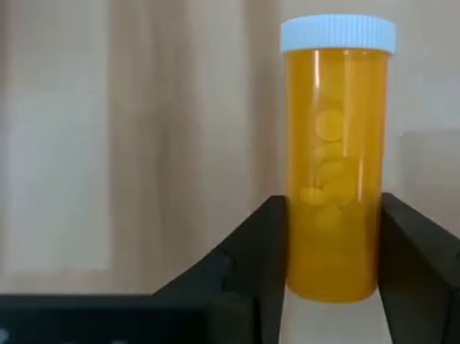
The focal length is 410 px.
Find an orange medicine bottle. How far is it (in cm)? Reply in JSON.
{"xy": [338, 166], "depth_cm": 8.9}
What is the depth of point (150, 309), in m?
0.03
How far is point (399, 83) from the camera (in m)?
0.12
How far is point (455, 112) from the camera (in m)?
0.12
